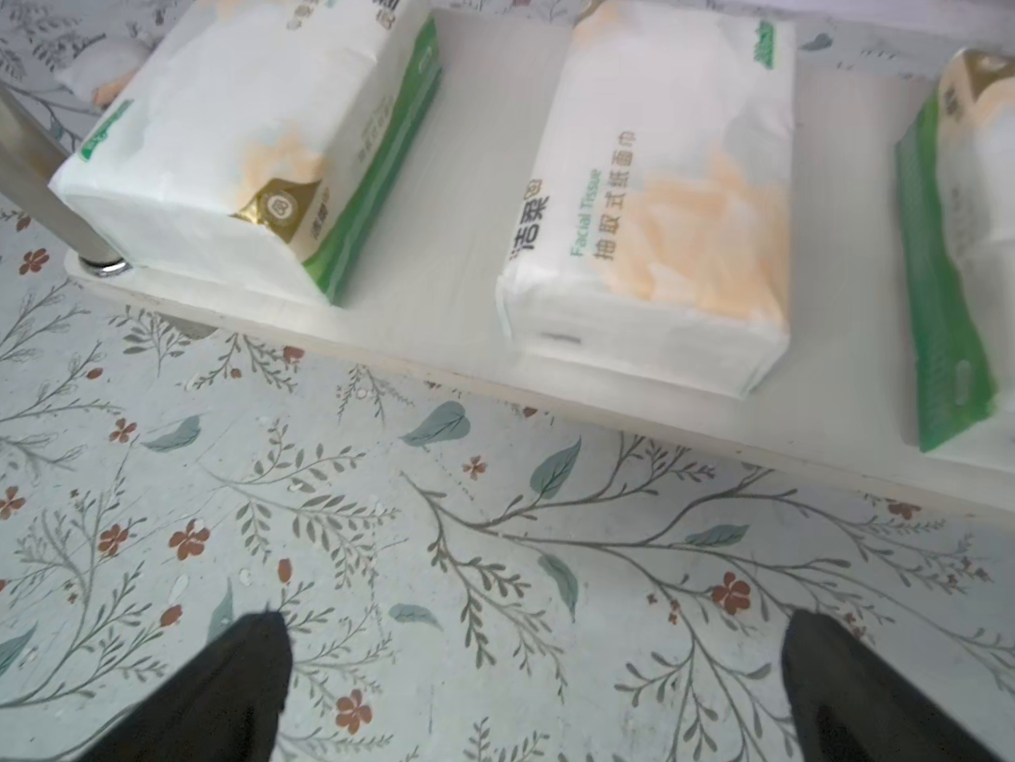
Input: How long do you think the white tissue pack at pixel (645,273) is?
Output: 133 mm
